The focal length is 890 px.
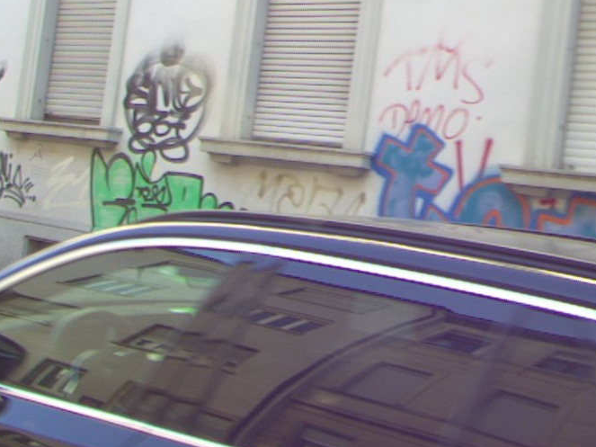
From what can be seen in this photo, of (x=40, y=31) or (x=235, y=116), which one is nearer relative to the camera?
(x=235, y=116)

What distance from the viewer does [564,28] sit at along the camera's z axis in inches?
222

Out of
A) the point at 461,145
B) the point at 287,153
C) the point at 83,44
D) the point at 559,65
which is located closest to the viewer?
the point at 559,65

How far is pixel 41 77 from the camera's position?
918cm

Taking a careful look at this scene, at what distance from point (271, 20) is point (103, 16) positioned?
2101mm

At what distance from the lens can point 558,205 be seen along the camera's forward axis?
564 centimetres

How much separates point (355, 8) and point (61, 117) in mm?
3525

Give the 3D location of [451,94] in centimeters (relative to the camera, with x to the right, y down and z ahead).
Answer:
(110, -88, 619)

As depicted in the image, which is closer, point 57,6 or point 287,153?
point 287,153

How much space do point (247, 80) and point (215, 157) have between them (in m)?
0.67

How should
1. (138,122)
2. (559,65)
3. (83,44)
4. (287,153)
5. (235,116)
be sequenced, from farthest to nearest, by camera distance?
(83,44) → (138,122) → (235,116) → (287,153) → (559,65)

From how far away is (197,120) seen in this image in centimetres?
775

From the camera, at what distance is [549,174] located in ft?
18.1

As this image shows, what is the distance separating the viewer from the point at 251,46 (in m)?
7.39

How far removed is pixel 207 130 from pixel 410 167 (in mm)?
2070

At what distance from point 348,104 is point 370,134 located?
1.27ft

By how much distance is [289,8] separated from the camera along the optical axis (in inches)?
289

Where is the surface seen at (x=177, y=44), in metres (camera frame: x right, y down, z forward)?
(-1.02, -1.51, 7.93)

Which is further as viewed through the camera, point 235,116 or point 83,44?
point 83,44

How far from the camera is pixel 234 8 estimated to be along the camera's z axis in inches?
296

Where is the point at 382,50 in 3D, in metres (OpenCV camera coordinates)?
(0.64, -1.24, 6.57)

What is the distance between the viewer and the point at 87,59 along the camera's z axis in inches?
350

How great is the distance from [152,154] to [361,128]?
2273 millimetres
